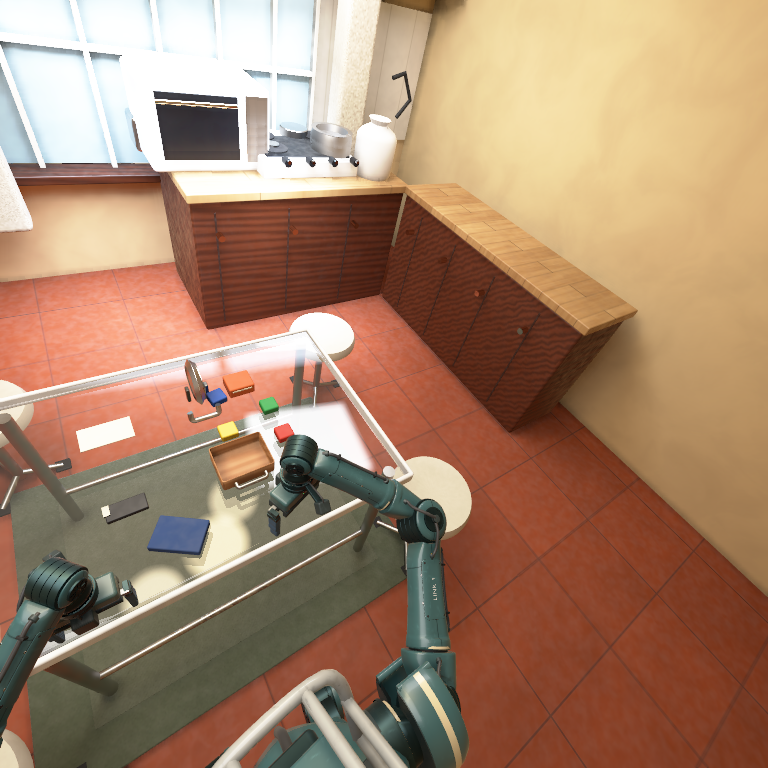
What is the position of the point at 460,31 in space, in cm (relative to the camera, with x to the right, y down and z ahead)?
(52.3, -240.8, 273.1)

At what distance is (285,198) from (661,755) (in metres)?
3.129

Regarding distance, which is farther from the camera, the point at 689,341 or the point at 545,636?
the point at 689,341

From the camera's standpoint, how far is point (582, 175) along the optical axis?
2.348 metres

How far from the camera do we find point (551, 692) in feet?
5.452

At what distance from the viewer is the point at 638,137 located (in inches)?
81.55

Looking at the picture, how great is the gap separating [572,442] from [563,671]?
1360mm

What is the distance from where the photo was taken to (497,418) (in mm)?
2643

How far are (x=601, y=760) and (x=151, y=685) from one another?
1709 millimetres

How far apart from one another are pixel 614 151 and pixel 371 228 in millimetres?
1500

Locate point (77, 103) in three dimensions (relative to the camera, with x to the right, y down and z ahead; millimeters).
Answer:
(-1659, -1518, 2164)

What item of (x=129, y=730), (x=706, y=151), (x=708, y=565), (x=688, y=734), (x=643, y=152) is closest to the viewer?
(x=129, y=730)

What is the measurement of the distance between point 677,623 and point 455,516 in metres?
1.396

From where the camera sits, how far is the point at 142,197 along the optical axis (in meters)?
2.681

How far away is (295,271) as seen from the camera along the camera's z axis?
2721mm

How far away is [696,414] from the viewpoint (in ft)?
7.259

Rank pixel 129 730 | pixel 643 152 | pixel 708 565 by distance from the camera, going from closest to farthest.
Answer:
1. pixel 129 730
2. pixel 643 152
3. pixel 708 565

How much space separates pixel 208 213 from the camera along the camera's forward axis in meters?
2.143

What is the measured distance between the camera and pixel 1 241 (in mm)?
2435

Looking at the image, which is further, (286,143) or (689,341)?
(286,143)

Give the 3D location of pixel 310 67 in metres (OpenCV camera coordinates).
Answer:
(-0.488, -2.102, 2.655)

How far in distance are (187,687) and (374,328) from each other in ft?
7.566
